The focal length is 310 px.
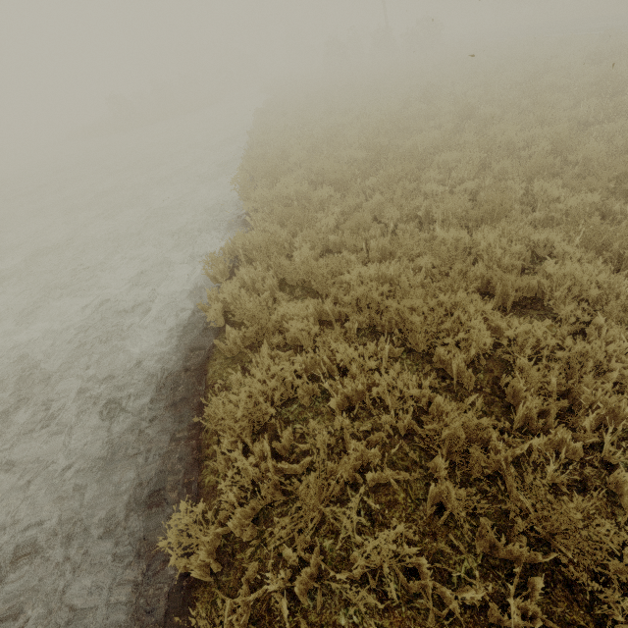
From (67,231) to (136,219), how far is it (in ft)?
8.39

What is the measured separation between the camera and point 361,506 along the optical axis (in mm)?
2643

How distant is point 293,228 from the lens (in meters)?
6.16

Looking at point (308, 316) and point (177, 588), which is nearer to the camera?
point (177, 588)

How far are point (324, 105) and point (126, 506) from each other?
18710 millimetres

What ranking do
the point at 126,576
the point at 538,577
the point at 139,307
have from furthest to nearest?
the point at 139,307
the point at 126,576
the point at 538,577

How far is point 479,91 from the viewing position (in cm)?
1188

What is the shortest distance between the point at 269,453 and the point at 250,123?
21.5 meters

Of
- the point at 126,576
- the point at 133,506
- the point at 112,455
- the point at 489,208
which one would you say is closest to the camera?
the point at 126,576

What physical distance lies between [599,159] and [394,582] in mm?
7341

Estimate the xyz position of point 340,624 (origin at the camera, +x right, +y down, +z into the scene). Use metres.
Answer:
(0.18, 2.12, 2.14)

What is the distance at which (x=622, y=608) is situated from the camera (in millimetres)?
1959

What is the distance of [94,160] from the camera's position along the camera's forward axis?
19.9 m

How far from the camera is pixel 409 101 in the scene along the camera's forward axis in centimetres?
1211

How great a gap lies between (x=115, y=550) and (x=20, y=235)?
12.7 m

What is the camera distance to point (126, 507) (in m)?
3.08

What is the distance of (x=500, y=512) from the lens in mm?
2436

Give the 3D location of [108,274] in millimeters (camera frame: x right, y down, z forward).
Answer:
(-4736, -916, 7234)

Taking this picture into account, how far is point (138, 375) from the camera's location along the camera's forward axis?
4.49 m

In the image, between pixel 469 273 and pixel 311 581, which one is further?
pixel 469 273

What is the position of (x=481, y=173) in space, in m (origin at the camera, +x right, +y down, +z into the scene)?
(3.36, -2.83, 6.31)

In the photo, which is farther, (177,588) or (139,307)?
(139,307)

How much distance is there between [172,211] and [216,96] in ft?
110
